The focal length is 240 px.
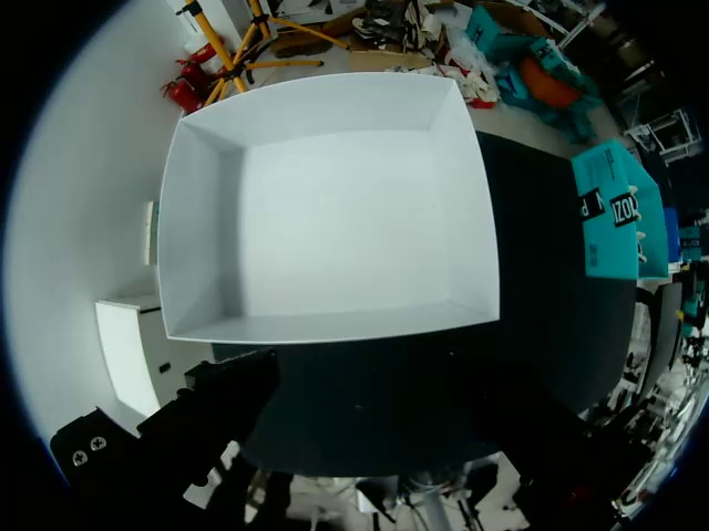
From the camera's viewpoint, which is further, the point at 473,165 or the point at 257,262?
the point at 257,262

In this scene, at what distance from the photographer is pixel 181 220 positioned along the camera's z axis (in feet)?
0.78

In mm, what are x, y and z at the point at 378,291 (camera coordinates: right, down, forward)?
(25, 29, 341)

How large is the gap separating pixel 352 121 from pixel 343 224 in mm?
165

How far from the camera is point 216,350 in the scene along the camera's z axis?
13.53 inches

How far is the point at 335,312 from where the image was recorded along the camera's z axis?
13.43 inches

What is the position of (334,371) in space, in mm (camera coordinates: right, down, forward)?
(-43, 156, 344)

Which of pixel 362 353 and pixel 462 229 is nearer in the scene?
pixel 462 229

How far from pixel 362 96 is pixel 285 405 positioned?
0.49 metres

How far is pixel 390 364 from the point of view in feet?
1.13

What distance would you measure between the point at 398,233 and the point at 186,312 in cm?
31.9

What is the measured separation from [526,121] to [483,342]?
5.632ft

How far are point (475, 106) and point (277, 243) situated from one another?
150.4 cm

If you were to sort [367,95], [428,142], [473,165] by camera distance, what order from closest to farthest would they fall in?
[473,165]
[367,95]
[428,142]

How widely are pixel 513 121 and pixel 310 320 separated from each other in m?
1.75

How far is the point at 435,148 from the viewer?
31.9 centimetres

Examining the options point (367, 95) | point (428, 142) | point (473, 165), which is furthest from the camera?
point (428, 142)

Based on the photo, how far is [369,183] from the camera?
0.34 m

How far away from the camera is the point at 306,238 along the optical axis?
33.9 centimetres

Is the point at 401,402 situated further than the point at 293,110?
Yes

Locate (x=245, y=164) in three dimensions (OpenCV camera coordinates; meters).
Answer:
(-0.199, -0.185, 0.337)

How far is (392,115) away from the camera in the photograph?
0.29 meters

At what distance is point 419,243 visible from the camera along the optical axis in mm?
341
